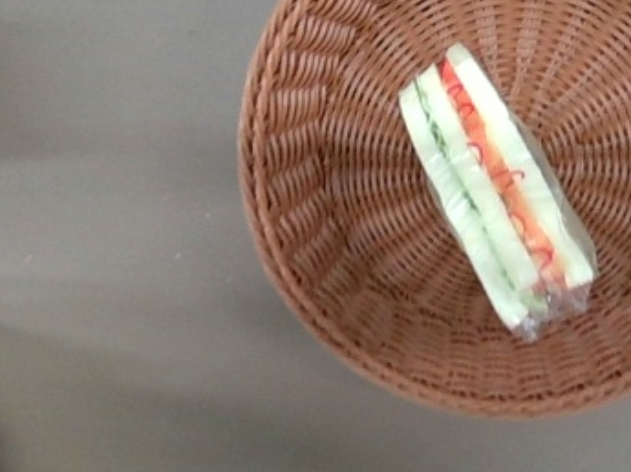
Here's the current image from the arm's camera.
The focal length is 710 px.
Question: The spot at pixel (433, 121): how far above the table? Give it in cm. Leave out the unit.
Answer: 5.5

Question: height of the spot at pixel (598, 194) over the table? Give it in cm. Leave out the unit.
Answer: 1.7

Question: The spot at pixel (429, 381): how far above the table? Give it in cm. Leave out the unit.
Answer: 5.0

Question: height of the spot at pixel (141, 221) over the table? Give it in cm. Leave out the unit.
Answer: 0.0

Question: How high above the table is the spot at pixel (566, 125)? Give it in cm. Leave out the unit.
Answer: 2.0

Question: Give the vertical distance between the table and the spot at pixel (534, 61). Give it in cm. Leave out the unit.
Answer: 2.0

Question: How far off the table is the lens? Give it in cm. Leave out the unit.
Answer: 42.4

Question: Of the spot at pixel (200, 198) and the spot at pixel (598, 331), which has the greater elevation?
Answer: spot at pixel (598, 331)

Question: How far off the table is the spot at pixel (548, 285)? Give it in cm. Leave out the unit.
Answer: 12.6

